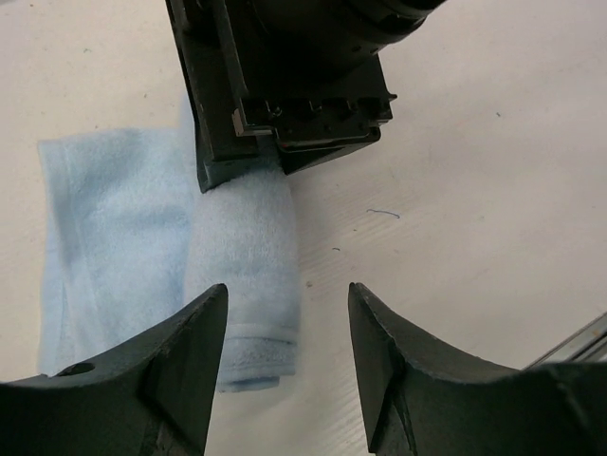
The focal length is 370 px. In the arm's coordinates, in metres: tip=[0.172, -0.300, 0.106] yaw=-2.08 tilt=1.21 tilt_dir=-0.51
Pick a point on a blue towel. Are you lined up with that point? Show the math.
Blue towel: at (139, 242)
Where the gripper would land if it went straight down: (280, 309)
Gap right in the picture ≈ -0.087 m
Gap up in the picture ≈ 0.048 m
Picture right, in the arm's axes = (cos(yaw), sin(yaw)) = (cos(-2.08), sin(-2.08)) = (-0.487, -0.873)
Picture up, in the arm's axes = (-sin(yaw), cos(yaw)) = (0.873, -0.487)
Move = gap right × picture right + gap up × picture up = -0.087 × (-0.487, -0.873) + 0.048 × (0.873, -0.487) = (0.084, 0.053) m
Goal = tip + move = (0.172, -0.300) + (0.084, 0.053) = (0.256, -0.247) m
Length of the move = √(0.084² + 0.053²) = 0.099 m
Lined up (within 0.02 m)? 0.099 ≥ 0.02, so no
